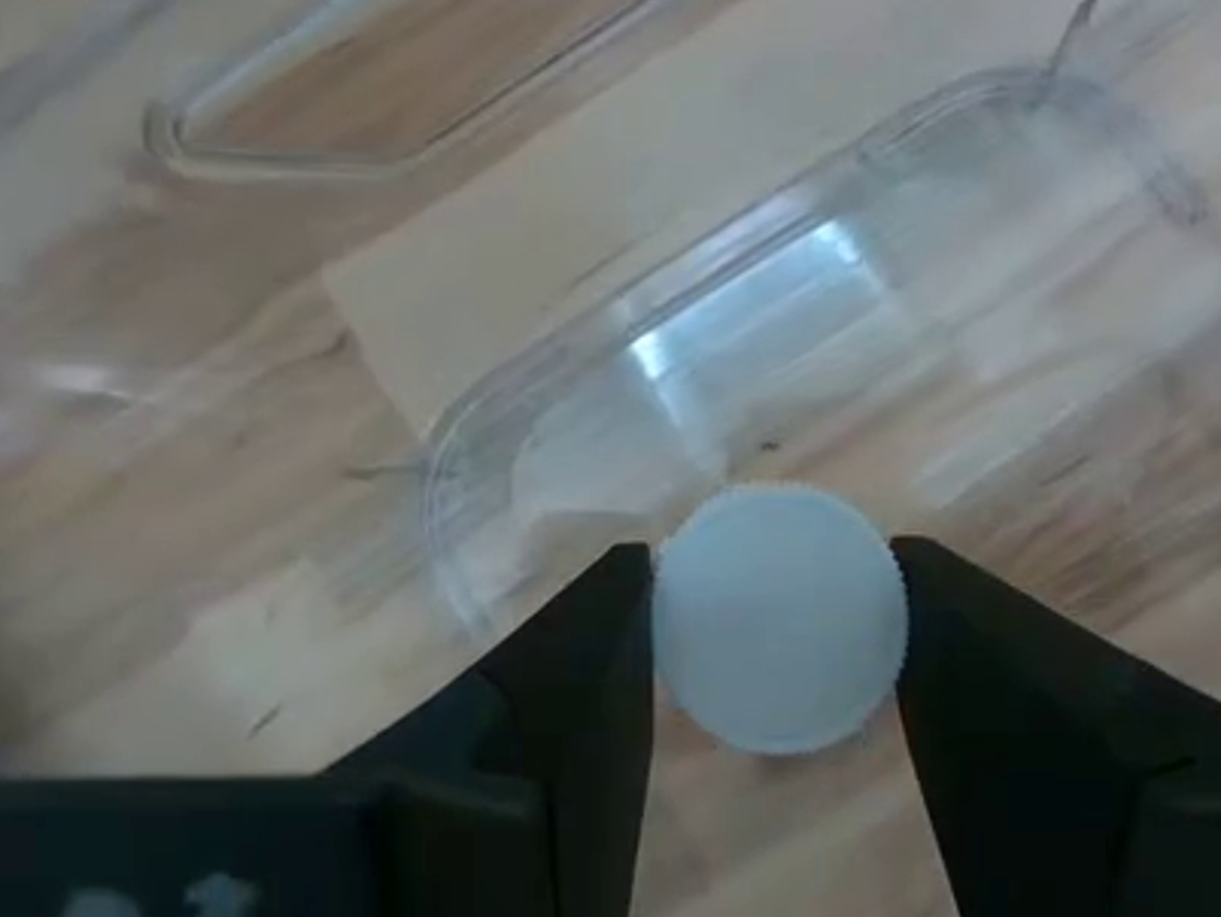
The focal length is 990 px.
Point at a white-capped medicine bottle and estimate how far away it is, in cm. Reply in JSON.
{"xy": [779, 617], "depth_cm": 9.1}
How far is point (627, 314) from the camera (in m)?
0.174
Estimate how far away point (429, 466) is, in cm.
17.7
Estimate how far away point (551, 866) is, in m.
0.061
